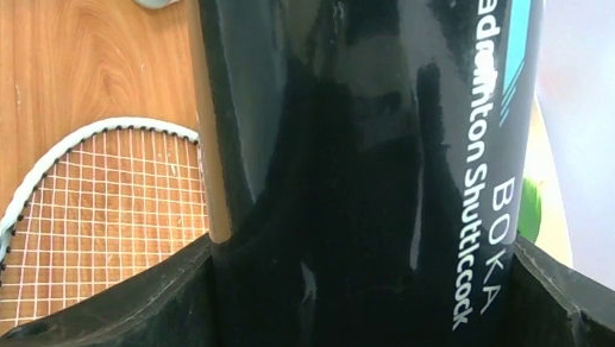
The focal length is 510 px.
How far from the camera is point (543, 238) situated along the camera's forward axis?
0.589m

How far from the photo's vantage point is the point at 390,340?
0.299 ft

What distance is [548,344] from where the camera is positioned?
8.8cm

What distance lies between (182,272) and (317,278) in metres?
0.037

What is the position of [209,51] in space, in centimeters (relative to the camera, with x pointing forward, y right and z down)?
(8.5, -1.5, -2.0)

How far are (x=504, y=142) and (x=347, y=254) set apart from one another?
0.033 meters

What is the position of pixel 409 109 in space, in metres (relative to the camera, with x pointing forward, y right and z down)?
(0.075, 0.015, -0.009)

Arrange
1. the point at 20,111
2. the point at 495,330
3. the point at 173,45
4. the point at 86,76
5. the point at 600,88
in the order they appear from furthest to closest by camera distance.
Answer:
the point at 600,88, the point at 173,45, the point at 86,76, the point at 20,111, the point at 495,330

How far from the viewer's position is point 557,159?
2.201 ft

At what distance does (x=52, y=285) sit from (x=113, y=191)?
2.67 inches

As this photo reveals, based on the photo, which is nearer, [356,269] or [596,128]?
[356,269]

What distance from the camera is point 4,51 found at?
325 millimetres

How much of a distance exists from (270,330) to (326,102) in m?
0.047

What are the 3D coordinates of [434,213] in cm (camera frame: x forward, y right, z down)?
(8.2, 2.1, 0.7)

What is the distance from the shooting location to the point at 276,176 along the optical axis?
8.3 cm

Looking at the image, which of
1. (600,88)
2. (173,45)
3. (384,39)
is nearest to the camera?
(384,39)

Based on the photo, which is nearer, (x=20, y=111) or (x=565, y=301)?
(x=565, y=301)

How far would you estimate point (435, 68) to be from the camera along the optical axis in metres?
0.073

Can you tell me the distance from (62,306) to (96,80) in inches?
5.94

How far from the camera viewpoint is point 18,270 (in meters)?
0.284

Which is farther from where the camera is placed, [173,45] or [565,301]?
[173,45]

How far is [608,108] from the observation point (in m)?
0.626

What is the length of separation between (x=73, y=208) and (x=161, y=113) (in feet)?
0.321
